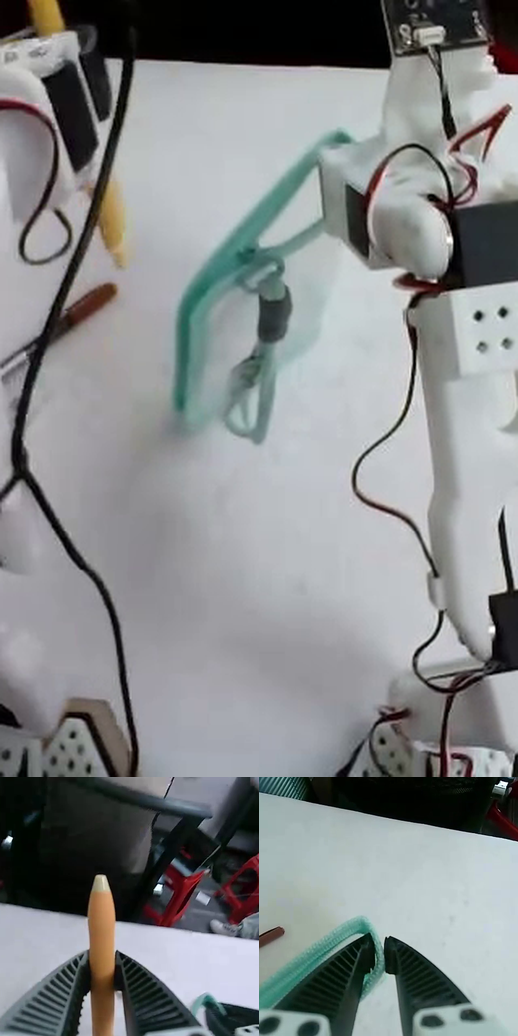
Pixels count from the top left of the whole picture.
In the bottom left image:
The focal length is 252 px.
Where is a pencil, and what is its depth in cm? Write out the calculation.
Location: (101, 911)
Edges: (89, 959), (114, 959)
Apparent span = 114 - 89 = 25 px
Physical span ≈ 1.2 cm
Depth = focal length × physical span / apparent span = 252 × 1.2 / 25 = 12.1 cm
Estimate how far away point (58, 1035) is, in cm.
8.2
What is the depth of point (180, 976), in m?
0.482
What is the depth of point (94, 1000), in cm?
12.7
